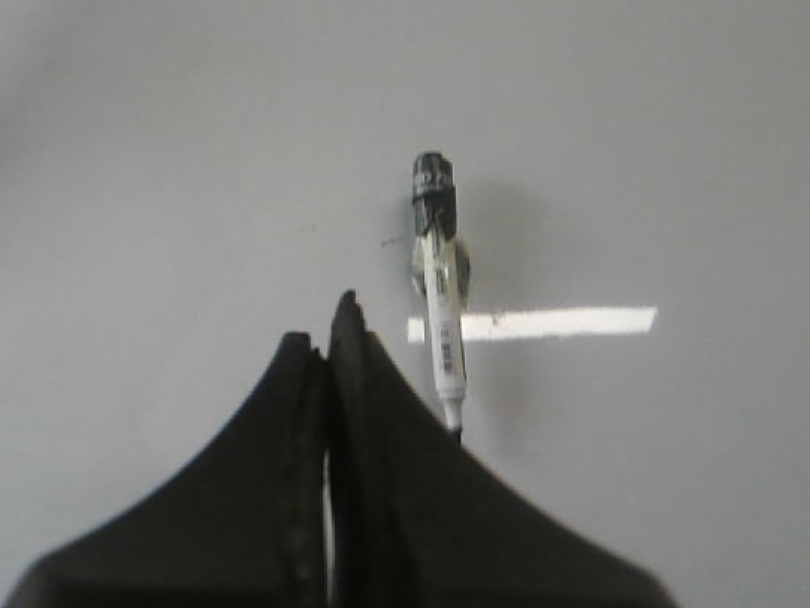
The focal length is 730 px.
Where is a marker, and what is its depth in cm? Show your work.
Position in the image: (440, 260)
Opposite edges: (440, 154), (440, 399)
Size in the image = 399 − 154 = 245 px
Real size ≈ 11.6 cm
Distance = focal length × real size ÷ size in the image = 730 × 11.6 ÷ 245 = 34.6 cm
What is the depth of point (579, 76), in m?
0.397
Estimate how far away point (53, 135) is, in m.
0.404
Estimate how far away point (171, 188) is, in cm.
39.4
